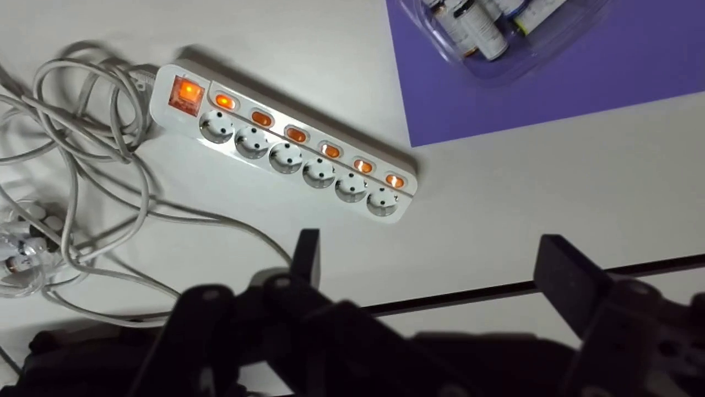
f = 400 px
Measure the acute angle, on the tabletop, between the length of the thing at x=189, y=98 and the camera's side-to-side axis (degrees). 25
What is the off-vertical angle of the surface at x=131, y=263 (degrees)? 90
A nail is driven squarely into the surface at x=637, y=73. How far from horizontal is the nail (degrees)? 89
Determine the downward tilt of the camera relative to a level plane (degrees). 63
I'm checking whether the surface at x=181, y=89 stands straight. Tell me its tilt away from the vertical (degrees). 84
